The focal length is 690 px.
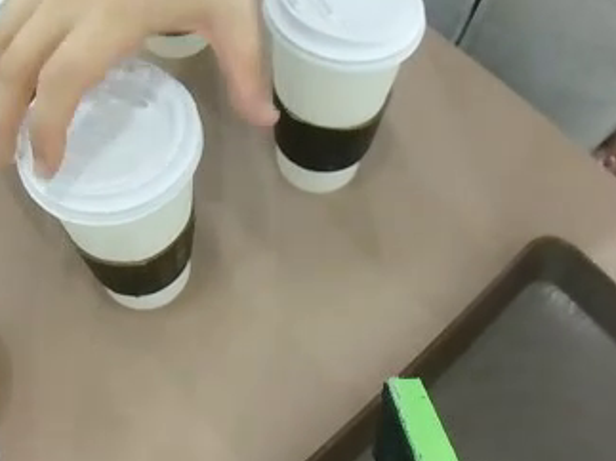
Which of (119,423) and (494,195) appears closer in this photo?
(119,423)

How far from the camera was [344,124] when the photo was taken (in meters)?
0.411

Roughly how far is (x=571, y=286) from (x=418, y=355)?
12.4cm

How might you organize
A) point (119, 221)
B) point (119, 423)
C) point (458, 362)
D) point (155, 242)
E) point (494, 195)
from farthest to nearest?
point (494, 195) > point (458, 362) > point (119, 423) > point (155, 242) > point (119, 221)

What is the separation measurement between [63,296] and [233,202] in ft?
0.444

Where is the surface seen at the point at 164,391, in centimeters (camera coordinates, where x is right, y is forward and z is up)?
(-8.9, 42.0, -10.2)

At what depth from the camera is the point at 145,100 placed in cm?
31.6

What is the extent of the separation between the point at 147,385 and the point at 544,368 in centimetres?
26.3

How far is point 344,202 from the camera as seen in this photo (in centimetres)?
49.4

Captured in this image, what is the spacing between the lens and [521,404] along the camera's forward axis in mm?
436

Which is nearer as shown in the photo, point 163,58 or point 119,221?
point 119,221

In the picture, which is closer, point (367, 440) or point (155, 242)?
point (155, 242)

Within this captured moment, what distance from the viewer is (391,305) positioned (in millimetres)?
462

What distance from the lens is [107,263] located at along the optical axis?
1.164 ft

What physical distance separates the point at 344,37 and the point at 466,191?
204 millimetres

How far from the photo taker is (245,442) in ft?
1.349

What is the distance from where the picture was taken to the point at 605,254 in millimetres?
495

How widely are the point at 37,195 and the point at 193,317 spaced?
17.0 centimetres

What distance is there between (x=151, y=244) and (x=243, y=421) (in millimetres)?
139

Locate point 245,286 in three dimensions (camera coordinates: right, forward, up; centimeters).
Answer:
(-4.2, 45.8, -3.8)

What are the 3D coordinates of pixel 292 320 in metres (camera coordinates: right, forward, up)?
(-0.010, 0.450, -0.059)

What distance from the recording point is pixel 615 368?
452mm

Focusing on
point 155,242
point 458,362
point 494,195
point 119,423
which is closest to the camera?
point 155,242
